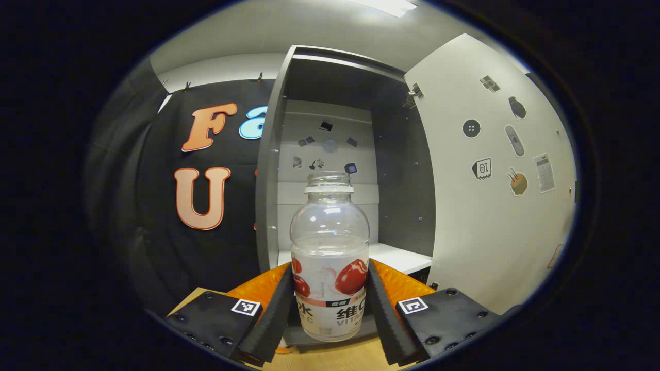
| farther one between the open grey cabinet near (330, 134) and the spot at (256, 124) | the spot at (256, 124) |
| the open grey cabinet near (330, 134) to the spot at (256, 124) dist | 37.9 cm |
| further back: the spot at (382, 246) or the spot at (438, 286) | the spot at (382, 246) |
| lens-to-spot at (218, 168) distance | 57.1 cm |
